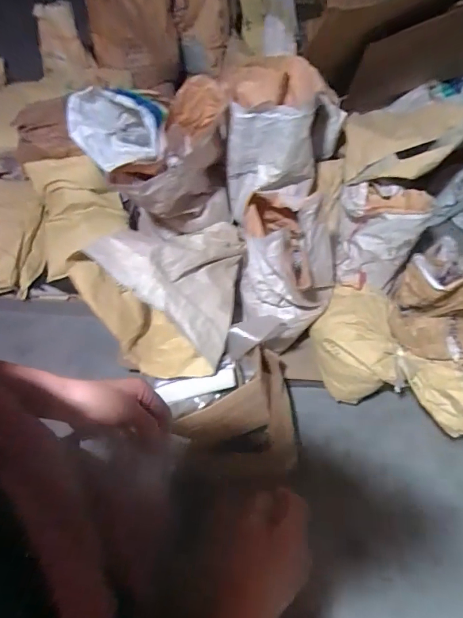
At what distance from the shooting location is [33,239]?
1674 millimetres

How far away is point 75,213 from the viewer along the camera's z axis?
167.4 centimetres

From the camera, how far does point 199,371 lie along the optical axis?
1.06m

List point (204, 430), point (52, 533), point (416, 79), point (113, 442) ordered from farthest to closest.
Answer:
point (416, 79)
point (204, 430)
point (113, 442)
point (52, 533)

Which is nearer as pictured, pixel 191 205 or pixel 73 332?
pixel 191 205

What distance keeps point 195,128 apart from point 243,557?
1.14 m

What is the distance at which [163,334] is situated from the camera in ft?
3.91

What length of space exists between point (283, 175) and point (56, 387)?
1.01 metres

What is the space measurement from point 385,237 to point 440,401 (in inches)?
20.33

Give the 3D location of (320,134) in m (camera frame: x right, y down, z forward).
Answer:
(0.301, -0.590, 1.345)

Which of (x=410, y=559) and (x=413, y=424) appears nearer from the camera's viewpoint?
(x=410, y=559)

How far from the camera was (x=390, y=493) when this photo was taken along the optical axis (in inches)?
52.60

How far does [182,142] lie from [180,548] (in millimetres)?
1048

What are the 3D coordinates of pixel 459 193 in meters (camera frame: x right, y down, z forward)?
(0.919, -0.466, 1.604)

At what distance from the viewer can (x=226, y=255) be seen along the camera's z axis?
4.037 ft

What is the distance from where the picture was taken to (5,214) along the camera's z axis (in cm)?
165.5

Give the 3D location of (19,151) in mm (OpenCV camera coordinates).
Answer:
(-939, -701, 1757)

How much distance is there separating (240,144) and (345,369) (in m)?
0.75

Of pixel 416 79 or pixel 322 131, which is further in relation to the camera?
pixel 416 79

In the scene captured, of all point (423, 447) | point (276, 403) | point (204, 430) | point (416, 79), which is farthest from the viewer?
point (416, 79)

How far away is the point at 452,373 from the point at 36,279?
1479 millimetres

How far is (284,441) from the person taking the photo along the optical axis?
3.854ft

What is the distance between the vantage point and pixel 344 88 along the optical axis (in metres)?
1.67
